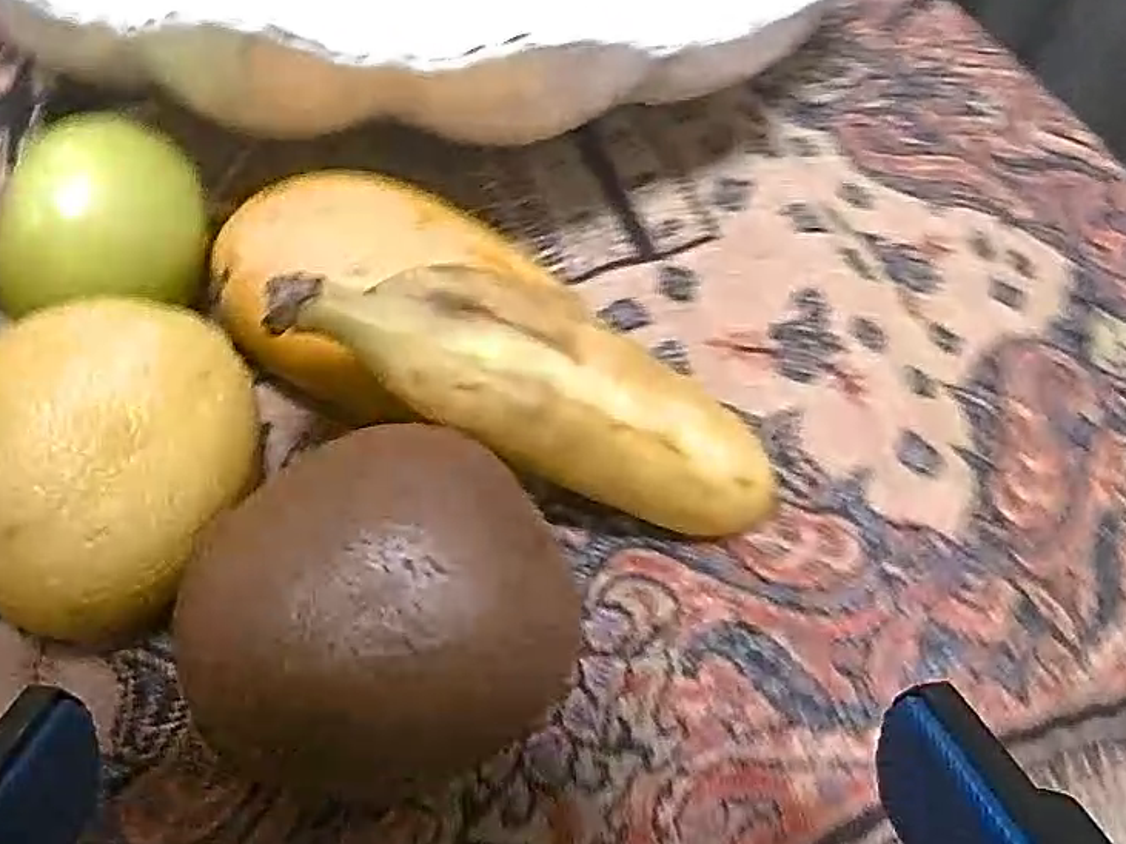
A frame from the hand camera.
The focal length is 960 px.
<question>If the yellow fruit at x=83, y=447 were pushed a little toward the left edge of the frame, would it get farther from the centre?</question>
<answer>Yes</answer>
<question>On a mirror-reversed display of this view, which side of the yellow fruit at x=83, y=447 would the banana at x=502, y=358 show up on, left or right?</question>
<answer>Left</answer>
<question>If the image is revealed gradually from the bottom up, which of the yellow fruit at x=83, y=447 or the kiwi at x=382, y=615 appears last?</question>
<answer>The yellow fruit</answer>
